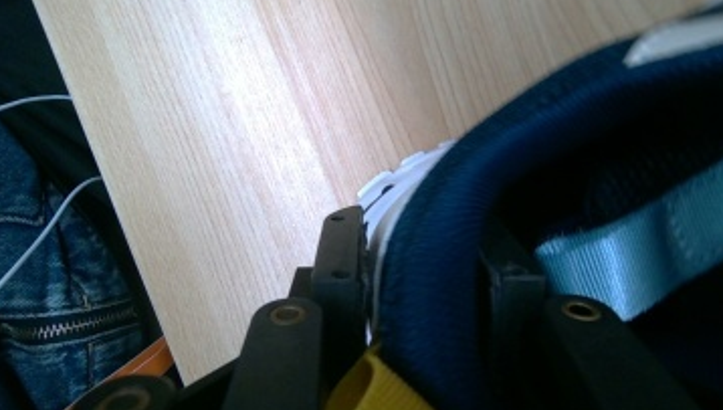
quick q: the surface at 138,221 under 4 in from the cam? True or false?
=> false
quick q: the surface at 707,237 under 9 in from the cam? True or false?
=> true
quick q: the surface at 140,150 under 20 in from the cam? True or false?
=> true
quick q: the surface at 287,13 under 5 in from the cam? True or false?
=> false
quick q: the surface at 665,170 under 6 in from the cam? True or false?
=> true
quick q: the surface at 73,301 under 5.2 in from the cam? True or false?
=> false
